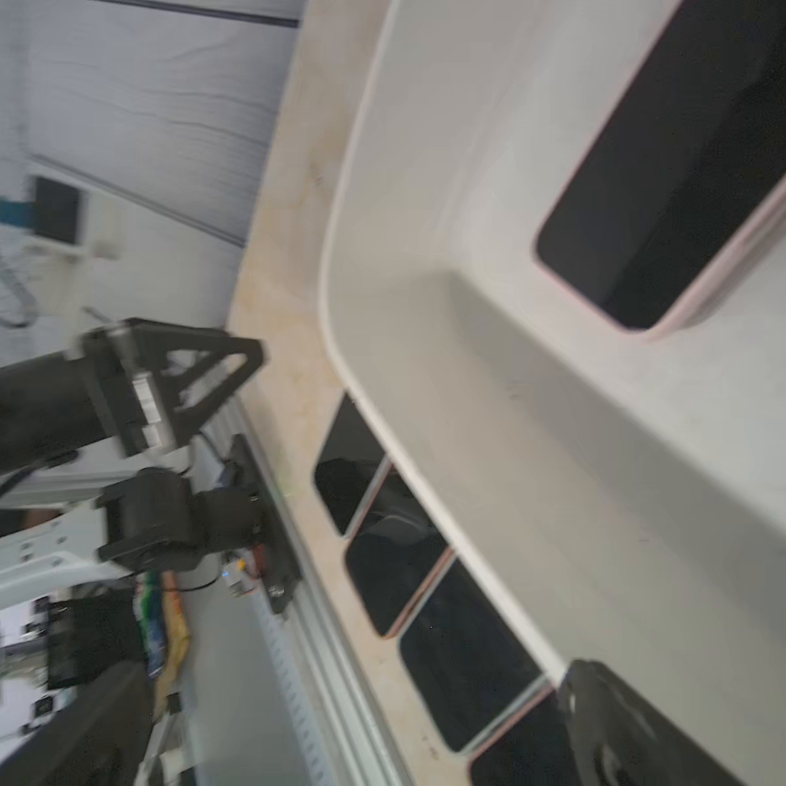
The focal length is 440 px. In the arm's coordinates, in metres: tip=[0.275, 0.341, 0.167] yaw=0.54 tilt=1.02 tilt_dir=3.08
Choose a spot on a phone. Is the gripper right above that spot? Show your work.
Phone: at (761, 83)
Spot straight below the gripper: (597, 578)
Error right in the picture: about 0.040 m
Error up in the picture: about 0.159 m
Picture right, in the arm's axes = (cos(yaw), sin(yaw)) = (cos(0.54), sin(0.54)) = (0.858, 0.514)
Picture up, in the arm's axes = (-sin(yaw), cos(yaw)) = (-0.514, 0.858)
Move = error right * picture right + error up * picture up = 0.040 * (0.858, 0.514) + 0.159 * (-0.514, 0.858) = (-0.047, 0.157) m
Target = tip + move = (0.275, 0.341) + (-0.047, 0.157) = (0.228, 0.498) m
Distance to move = sqrt((-0.047)^2 + 0.157^2) = 0.164 m
Lined up (within 0.02 m)? 0.164 >= 0.02, so no
